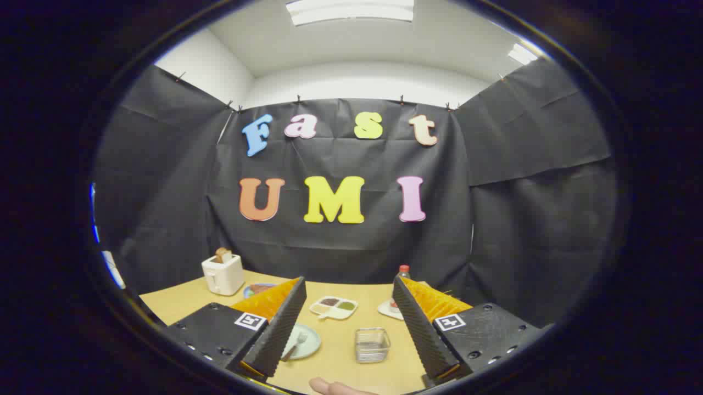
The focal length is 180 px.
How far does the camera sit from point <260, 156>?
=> ~42.7 inches
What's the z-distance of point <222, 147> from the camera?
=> ~39.0 inches
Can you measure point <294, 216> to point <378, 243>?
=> ~21.1 inches
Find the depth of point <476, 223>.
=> ~35.9 inches
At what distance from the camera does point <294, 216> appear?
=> ~40.8 inches
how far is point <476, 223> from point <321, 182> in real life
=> ~40.4 inches
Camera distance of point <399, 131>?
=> ~45.3 inches
